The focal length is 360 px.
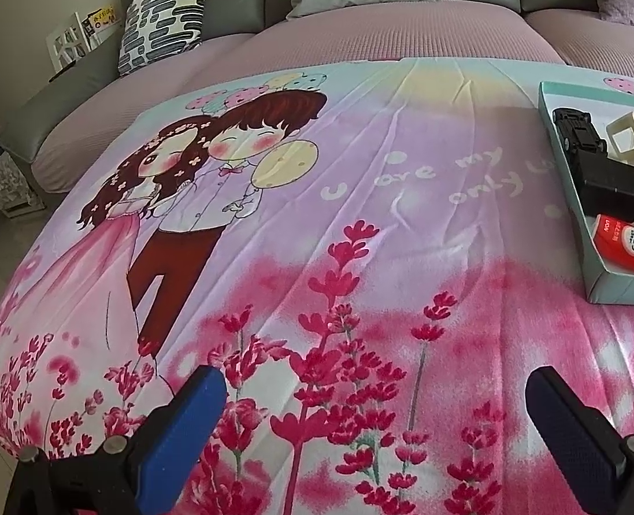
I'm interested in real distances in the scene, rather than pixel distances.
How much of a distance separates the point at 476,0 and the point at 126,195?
974 millimetres

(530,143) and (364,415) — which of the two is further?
(530,143)

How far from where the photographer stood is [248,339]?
0.20 m

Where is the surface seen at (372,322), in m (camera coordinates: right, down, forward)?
(0.030, 0.036, 0.189)

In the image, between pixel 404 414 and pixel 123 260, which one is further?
pixel 123 260

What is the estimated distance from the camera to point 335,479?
0.451 ft

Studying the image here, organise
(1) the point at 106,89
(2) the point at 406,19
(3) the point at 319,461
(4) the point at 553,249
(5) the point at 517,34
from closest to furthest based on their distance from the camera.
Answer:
(3) the point at 319,461
(4) the point at 553,249
(5) the point at 517,34
(2) the point at 406,19
(1) the point at 106,89

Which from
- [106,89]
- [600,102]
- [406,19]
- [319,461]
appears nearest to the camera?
[319,461]

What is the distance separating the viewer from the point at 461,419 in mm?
140

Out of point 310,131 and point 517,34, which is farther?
point 517,34

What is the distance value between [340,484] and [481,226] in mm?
176

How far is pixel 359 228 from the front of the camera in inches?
9.44

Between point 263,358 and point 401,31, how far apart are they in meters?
0.60

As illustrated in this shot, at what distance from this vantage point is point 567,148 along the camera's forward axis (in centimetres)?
20.7

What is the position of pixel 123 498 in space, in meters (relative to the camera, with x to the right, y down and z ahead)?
(-0.042, 0.047, 0.052)

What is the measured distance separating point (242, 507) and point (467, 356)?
135 millimetres

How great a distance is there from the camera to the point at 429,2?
67.4 cm

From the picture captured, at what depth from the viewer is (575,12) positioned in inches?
22.58

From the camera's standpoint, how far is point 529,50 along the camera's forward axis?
42.7 centimetres

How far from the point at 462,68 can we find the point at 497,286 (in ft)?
1.06

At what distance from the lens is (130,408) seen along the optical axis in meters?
0.19

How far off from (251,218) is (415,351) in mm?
167

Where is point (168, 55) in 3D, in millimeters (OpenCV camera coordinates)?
(-511, -653, 957)
